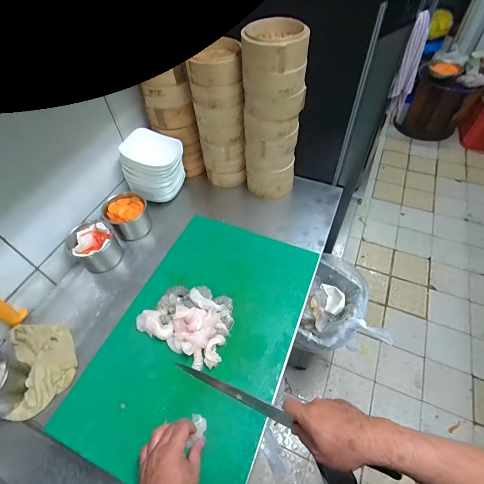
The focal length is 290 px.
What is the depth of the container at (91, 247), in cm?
82.8
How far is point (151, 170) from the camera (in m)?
0.85
